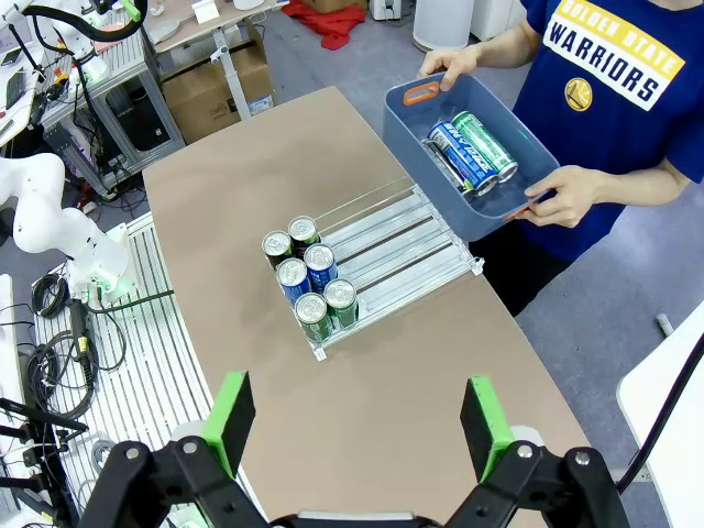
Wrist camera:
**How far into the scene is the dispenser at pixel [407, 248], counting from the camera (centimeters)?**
81.9 centimeters

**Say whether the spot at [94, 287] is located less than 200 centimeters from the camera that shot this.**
yep

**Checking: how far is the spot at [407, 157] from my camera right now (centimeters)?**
65.4 centimeters

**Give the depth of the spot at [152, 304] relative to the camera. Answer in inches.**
37.2 inches

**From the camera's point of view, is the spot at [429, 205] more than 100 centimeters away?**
nope

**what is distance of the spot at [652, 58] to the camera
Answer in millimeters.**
420 millimeters

